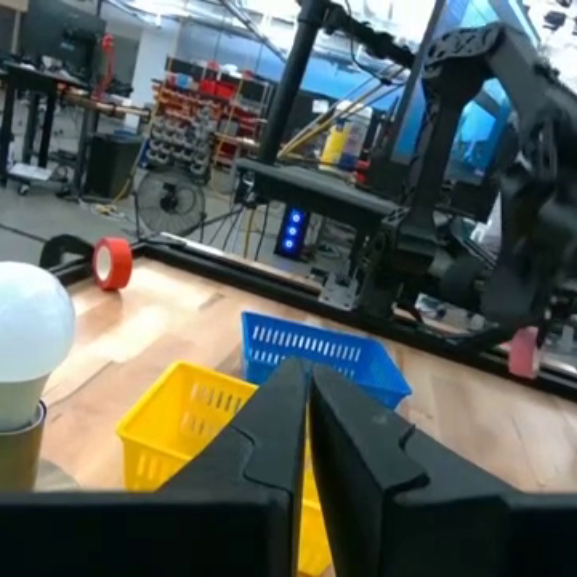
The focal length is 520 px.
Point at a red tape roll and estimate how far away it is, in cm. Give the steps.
Position in the image: (114, 257)
Opposite edges: (112, 238), (112, 289)
Span in pixels = 289 - 238 = 51 px
Real span ≈ 6.1 cm
Distance = focal length * real span / span in pixels = 520 * 6.1 / 51 = 62.2 cm
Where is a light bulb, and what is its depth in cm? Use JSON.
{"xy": [4, 318], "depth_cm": 20.8}
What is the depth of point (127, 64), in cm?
328.6
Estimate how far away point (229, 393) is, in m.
0.39
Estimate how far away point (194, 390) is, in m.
0.40
